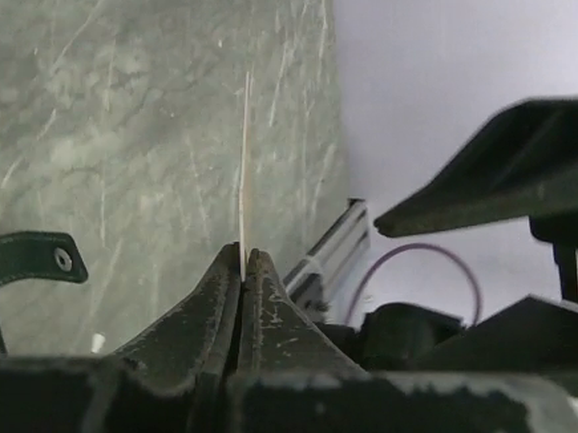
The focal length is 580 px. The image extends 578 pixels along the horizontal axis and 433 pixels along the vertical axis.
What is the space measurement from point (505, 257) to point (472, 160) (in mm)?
536

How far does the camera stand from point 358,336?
476 millimetres

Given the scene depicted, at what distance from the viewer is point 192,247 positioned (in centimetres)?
38.0

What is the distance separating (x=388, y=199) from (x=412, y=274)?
10.6 cm

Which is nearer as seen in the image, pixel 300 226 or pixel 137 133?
pixel 137 133

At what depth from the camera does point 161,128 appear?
34.1 centimetres

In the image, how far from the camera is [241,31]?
426 millimetres

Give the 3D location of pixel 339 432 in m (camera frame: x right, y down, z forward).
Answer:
(0.003, 0.012, 0.032)

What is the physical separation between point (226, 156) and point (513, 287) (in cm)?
45.3

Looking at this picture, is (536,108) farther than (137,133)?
No

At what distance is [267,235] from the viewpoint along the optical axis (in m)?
0.488

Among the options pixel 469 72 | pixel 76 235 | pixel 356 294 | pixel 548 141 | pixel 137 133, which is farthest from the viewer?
pixel 356 294

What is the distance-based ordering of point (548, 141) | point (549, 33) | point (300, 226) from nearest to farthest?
point (548, 141) → point (300, 226) → point (549, 33)

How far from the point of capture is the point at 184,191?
1.204 feet

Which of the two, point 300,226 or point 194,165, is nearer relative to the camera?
point 194,165

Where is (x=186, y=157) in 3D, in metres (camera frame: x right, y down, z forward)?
(-0.066, -0.038, 0.367)

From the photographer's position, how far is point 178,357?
0.079 metres

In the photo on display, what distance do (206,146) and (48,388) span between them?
1.191ft

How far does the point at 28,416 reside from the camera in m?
0.032

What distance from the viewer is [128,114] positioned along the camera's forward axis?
31.1cm

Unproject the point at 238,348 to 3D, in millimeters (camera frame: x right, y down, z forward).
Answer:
(-8, 20, 86)

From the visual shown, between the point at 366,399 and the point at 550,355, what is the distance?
20.1 cm

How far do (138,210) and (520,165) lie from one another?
0.686 ft
